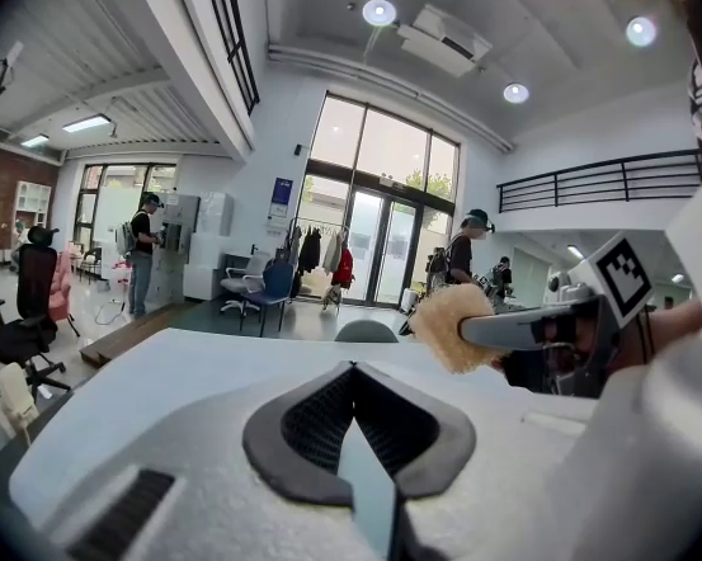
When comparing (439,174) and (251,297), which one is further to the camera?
(439,174)

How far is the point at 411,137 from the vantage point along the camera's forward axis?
3722 mm

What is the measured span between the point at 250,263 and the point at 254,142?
213.2 cm

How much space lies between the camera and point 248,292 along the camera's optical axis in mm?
2181

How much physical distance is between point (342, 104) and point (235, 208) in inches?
124.41

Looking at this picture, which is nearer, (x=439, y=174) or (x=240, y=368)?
(x=240, y=368)

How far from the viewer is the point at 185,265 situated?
2362 millimetres

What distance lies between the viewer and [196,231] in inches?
96.48

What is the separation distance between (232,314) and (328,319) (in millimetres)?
1386

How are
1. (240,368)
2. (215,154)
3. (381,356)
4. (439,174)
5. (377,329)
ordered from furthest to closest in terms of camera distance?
(439,174)
(215,154)
(377,329)
(381,356)
(240,368)

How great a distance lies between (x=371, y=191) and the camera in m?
3.67

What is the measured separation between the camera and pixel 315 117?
115.28 inches

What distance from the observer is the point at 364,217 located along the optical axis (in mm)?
3748

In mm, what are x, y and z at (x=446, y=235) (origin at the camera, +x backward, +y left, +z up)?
(-4275, -2309, 1074)

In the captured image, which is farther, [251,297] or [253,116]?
[253,116]

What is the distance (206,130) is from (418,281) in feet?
16.30

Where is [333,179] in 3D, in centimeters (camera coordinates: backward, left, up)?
(-341.0, 34.8, 195.4)

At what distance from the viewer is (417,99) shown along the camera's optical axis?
117.28 inches

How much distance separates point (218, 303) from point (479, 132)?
6.59 metres

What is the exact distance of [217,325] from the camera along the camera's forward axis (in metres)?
1.96

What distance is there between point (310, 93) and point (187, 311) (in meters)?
4.44

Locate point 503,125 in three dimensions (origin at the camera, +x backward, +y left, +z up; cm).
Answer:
(-313.1, -384.6, 383.7)

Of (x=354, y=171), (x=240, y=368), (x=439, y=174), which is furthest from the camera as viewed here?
(x=439, y=174)
